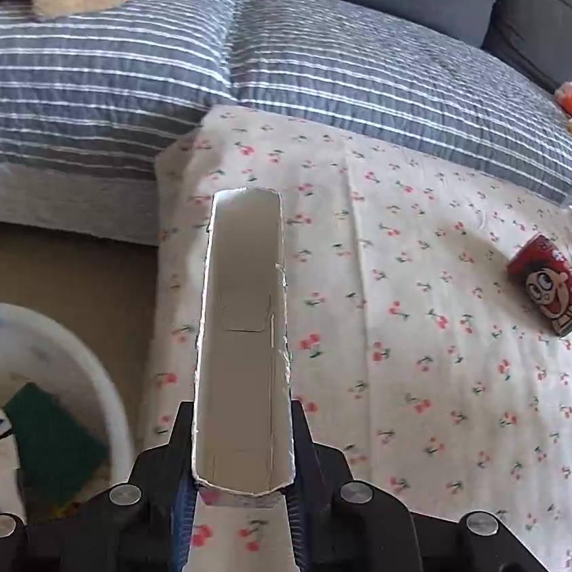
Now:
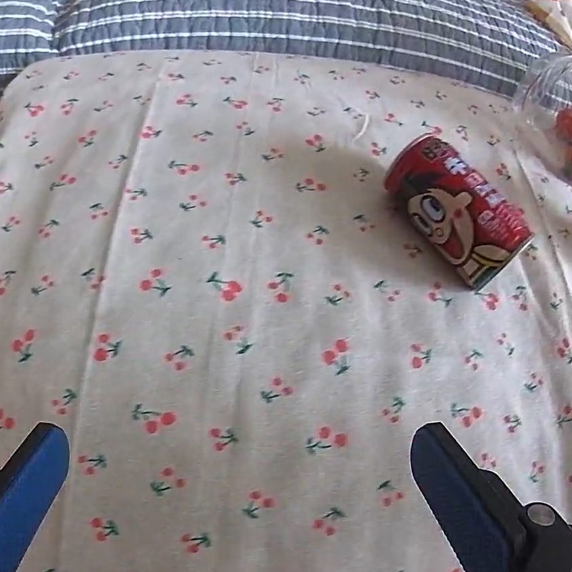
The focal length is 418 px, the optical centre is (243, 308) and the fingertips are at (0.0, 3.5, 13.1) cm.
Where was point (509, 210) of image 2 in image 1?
out of view
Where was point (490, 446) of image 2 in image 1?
out of view
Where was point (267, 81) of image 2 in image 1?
[418, 173]
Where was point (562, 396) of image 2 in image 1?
out of view
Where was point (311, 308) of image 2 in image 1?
[485, 339]
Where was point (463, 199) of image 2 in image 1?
[563, 276]
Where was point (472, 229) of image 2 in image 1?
[568, 295]
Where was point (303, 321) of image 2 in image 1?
[483, 346]
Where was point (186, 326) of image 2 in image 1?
[425, 343]
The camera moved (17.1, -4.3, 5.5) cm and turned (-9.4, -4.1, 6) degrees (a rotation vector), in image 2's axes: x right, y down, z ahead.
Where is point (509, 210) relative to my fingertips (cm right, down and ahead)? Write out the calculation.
Match in image 1: out of view, so can't triangulate
Depth ≈ 19.1 cm
Right of the camera ≈ 14.7 cm
Down from the camera ≈ -5.4 cm
From the fingertips = (right, down, depth) - fingertips = (14.7, -5.4, 19.1) - (0.0, 3.5, 13.1) = (14.7, -8.9, 6.0) cm
Would closing now pinch that exact spot? no
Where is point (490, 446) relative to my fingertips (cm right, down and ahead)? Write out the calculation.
Match in image 1: out of view, so can't triangulate
Depth ≈ 18.3 cm
Right of the camera ≈ 13.0 cm
Down from the camera ≈ 7.2 cm
From the fingertips = (right, down, depth) - fingertips = (13.0, 7.2, 18.3) - (0.0, 3.5, 13.1) = (13.0, 3.7, 5.2) cm
Would closing now pinch that exact spot? no
